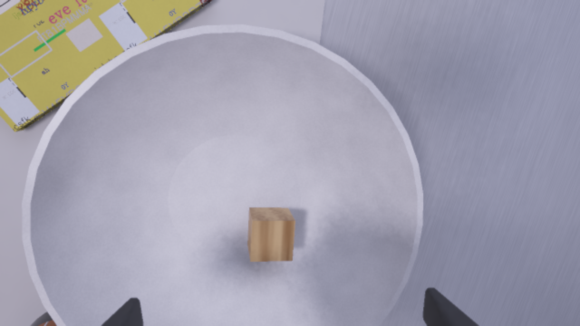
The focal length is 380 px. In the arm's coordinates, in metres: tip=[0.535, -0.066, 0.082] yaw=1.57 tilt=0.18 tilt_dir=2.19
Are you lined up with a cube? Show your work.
Cube: at (270, 234)
Going straight down, the gripper lands at: (264, 240)
Offset right in the image ≈ 0.004 m
Offset up in the image ≈ 0.004 m
Image right, in the arm's axes = (cos(yaw), sin(yaw)) = (cos(1.57), sin(1.57)) = (0.001, 1.000)
Image up, in the arm's axes = (-sin(yaw), cos(yaw)) = (-1.000, 0.001)
Move = offset right * image right + offset up * image up = 0.004 * (0.001, 1.000) + 0.004 * (-1.000, 0.001) = (-0.004, 0.004) m
Target = tip + move = (0.535, -0.066) + (-0.004, 0.004) = (0.531, -0.062) m
Distance to move = sqrt((-0.004)^2 + 0.004^2) = 0.006 m
Lined up (within 0.02 m)? 0.006 < 0.02, so yes
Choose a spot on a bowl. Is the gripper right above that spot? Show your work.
Bowl: at (193, 177)
Going straight down, the gripper lands at: (264, 240)
Offset right in the image ≈ -0.036 m
Offset up in the image ≈ 0.031 m
Image right, in the arm's axes = (cos(yaw), sin(yaw)) = (cos(1.57), sin(1.57)) = (0.001, 1.000)
Image up, in the arm's axes = (-sin(yaw), cos(yaw)) = (-1.000, 0.001)
Move = offset right * image right + offset up * image up = -0.036 * (0.001, 1.000) + 0.031 * (-1.000, 0.001) = (-0.031, -0.036) m
Target = tip + move = (0.535, -0.066) + (-0.031, -0.036) = (0.504, -0.102) m
Distance to move = sqrt((-0.031)^2 + (-0.036)^2) = 0.048 m
Lined up (within 0.02 m)? 0.048 >= 0.02, so no
